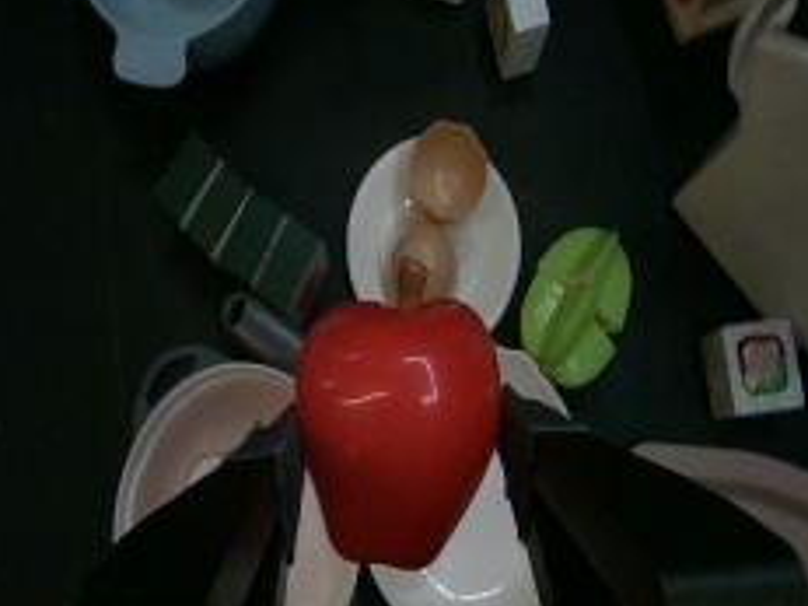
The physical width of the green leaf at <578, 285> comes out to 5.4 centimeters.
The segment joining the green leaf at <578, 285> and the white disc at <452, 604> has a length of 14.7 centimeters.
